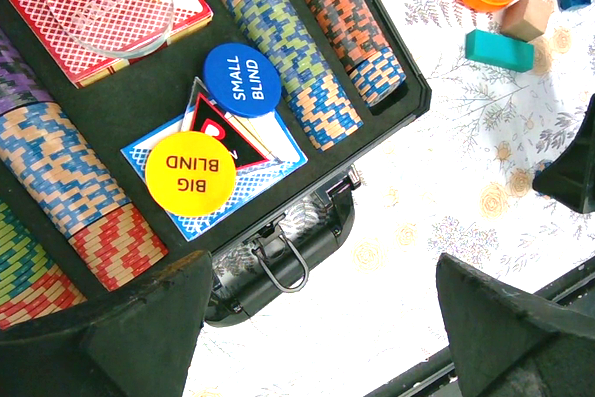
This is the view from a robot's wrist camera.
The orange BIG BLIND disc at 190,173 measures 5 cm across.
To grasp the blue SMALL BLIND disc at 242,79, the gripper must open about 5 cm.
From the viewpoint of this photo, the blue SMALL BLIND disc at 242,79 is 22 cm away.
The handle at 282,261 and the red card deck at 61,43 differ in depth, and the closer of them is the red card deck.
